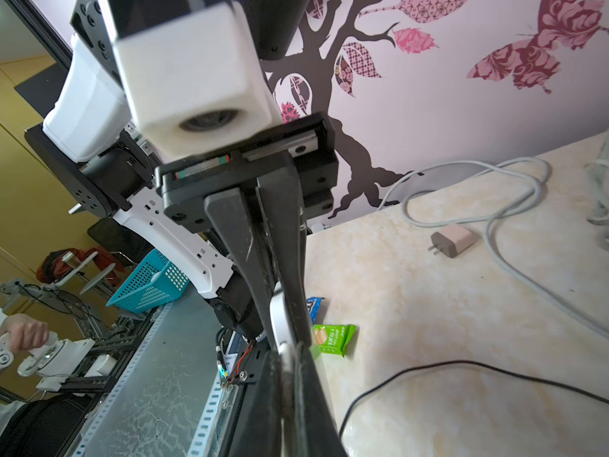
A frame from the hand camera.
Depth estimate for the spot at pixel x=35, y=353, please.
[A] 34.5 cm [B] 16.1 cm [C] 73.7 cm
C
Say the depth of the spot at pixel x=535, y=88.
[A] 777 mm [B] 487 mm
B
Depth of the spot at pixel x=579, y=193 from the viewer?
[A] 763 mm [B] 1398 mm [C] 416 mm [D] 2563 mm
C
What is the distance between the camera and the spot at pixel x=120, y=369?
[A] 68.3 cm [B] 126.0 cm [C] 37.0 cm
A
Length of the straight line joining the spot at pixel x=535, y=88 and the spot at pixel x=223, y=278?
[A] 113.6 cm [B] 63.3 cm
B
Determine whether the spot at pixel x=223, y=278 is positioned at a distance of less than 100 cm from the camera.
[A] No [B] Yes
B
